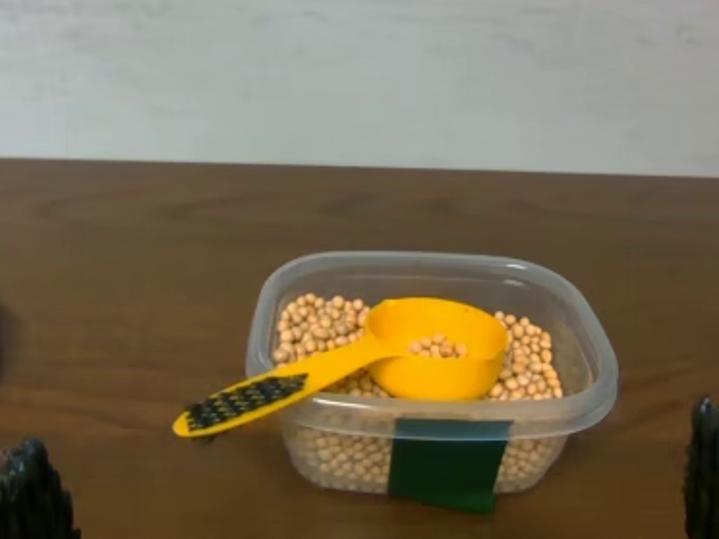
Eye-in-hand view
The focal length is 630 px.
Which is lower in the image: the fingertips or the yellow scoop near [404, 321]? the fingertips
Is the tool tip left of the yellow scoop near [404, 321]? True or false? true
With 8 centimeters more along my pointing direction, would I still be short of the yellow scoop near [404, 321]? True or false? true
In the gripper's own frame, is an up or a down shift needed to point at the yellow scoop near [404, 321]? down
